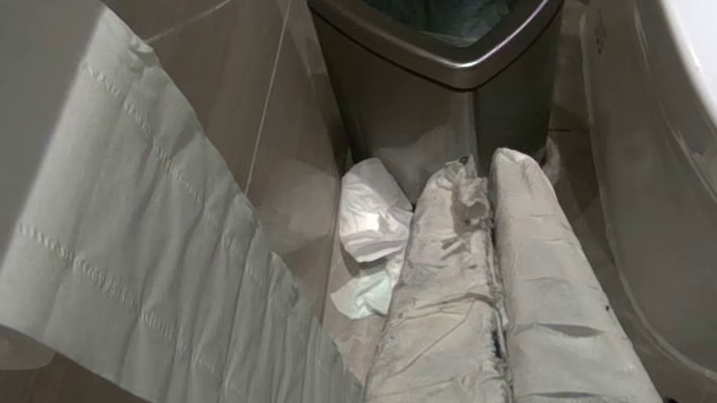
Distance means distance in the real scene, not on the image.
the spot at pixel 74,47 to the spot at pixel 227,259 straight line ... 11.5 cm.
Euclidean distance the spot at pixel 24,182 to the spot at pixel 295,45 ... 56.0 cm.
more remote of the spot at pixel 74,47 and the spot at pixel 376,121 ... The spot at pixel 376,121.
